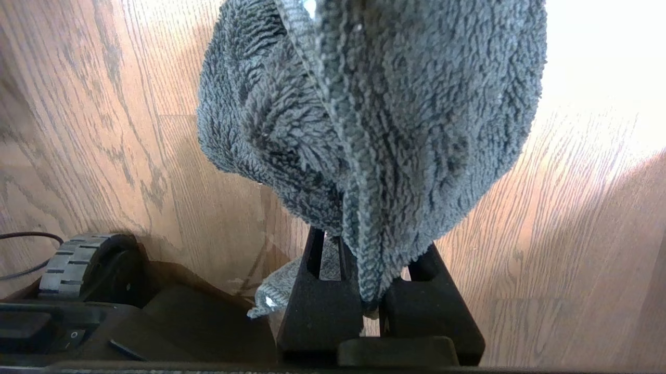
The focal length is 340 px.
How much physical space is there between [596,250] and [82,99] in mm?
775

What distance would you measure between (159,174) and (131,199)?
65 millimetres

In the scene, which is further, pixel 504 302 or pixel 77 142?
pixel 504 302

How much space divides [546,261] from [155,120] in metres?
0.62

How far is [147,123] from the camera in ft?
1.44

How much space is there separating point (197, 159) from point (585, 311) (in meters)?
0.69

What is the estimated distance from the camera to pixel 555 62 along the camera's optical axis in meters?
0.40

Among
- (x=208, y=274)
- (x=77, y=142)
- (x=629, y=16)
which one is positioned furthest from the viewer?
(x=208, y=274)

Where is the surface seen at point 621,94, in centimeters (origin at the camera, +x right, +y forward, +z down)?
(36.3, 42.0, -12.2)

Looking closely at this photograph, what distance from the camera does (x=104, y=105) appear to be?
42.9 centimetres

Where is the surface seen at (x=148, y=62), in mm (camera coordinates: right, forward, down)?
(-229, 405, -157)

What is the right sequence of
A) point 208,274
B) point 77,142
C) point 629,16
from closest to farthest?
point 629,16 < point 77,142 < point 208,274

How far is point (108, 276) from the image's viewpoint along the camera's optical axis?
442 mm

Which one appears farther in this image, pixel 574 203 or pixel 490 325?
pixel 490 325

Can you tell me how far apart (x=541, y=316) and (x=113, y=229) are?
724 mm

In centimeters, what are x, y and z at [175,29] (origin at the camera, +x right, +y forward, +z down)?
(-18.8, 38.8, -18.9)

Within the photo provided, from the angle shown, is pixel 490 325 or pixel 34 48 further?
pixel 490 325

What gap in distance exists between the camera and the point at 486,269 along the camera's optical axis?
1.755 ft

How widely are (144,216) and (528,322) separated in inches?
26.21

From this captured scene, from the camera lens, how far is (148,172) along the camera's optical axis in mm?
467

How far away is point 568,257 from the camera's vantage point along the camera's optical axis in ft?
1.75

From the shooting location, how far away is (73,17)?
1.264 feet

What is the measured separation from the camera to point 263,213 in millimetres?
490
